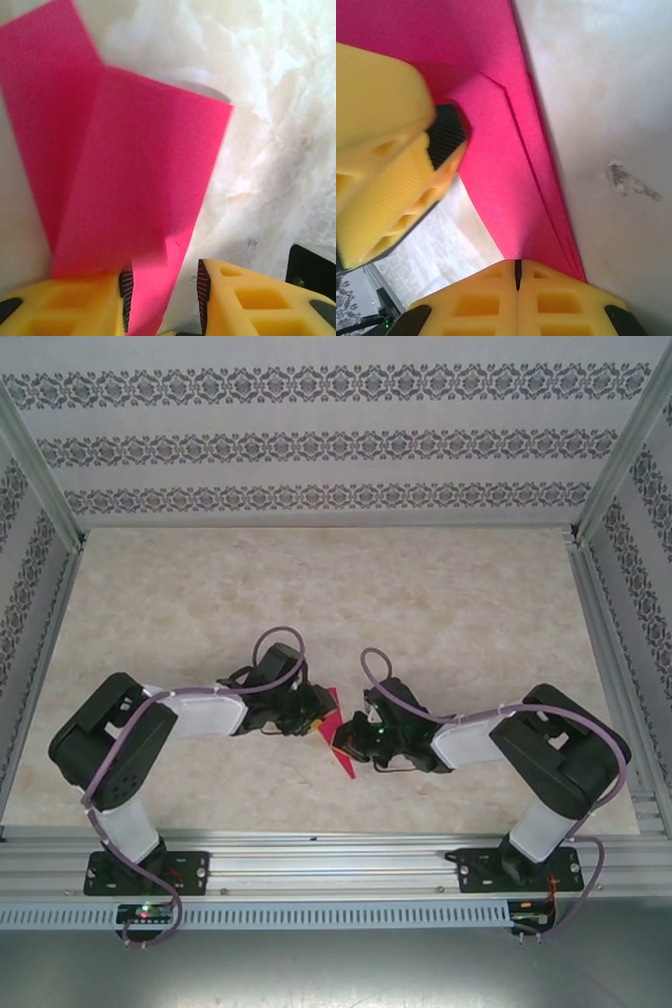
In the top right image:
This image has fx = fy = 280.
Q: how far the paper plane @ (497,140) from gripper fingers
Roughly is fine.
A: The gap is 0.05m.
